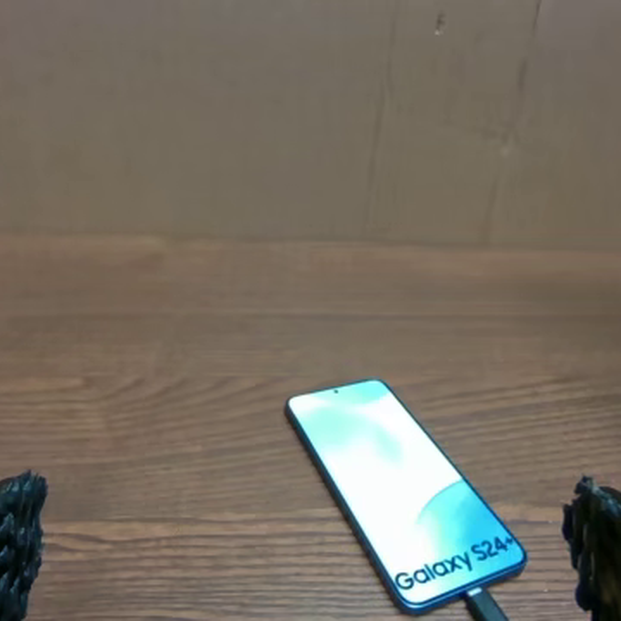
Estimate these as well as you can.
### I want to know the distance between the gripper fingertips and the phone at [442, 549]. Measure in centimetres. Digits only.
21.3

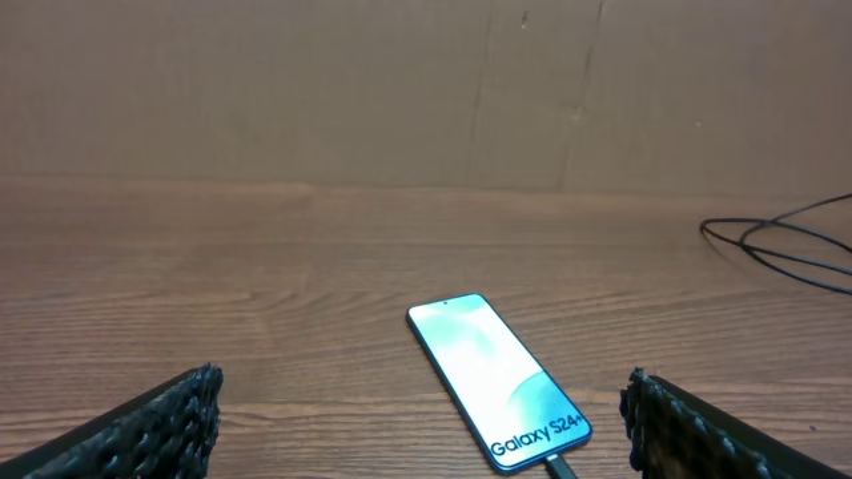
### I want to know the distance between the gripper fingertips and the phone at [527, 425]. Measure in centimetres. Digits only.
21.3

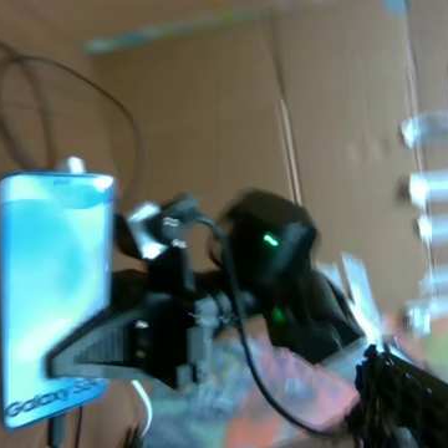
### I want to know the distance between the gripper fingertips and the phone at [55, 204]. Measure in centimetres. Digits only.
17.7

